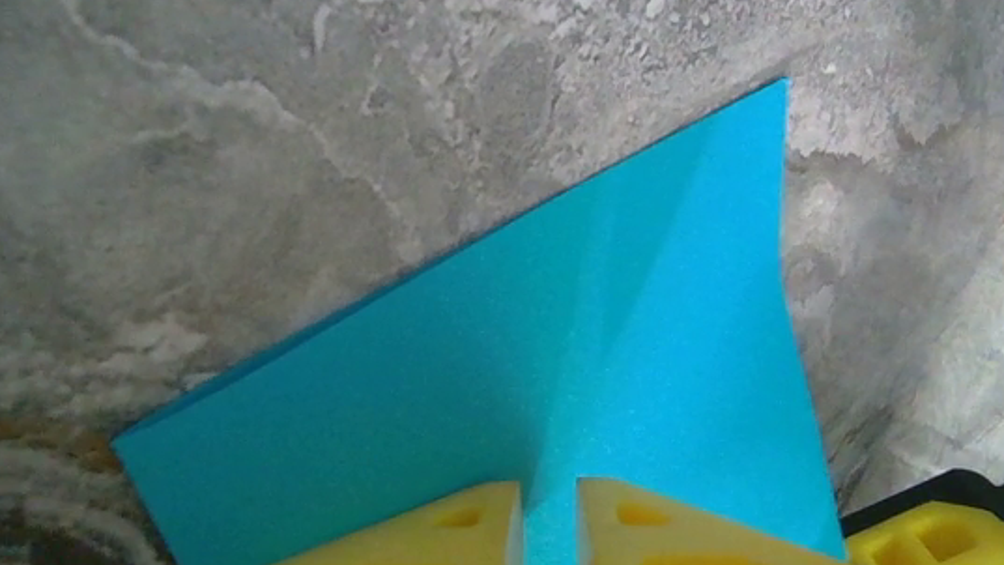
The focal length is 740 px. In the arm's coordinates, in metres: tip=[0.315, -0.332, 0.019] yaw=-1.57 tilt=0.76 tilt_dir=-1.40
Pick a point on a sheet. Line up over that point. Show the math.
Sheet: at (543, 335)
Going straight down, the gripper lands at: (533, 511)
Gap right in the image ≈ 0.001 m
Gap up in the image ≈ 0.025 m
Image right, in the arm's axes = (cos(yaw), sin(yaw)) = (cos(-1.57), sin(-1.57)) = (0.001, -1.000)
Image up, in the arm's axes = (-sin(yaw), cos(yaw)) = (1.000, 0.001)
Move = gap right × image right + gap up × image up = 0.001 × (0.001, -1.000) + 0.025 × (1.000, 0.001) = (0.025, -0.001) m
Goal = tip + move = (0.315, -0.332) + (0.025, -0.001) = (0.340, -0.333) m
Length of the move = √(0.025² + (-0.001)²) = 0.025 m
Lined up already (within 0.02 m)? 0.025 ≥ 0.02, so no
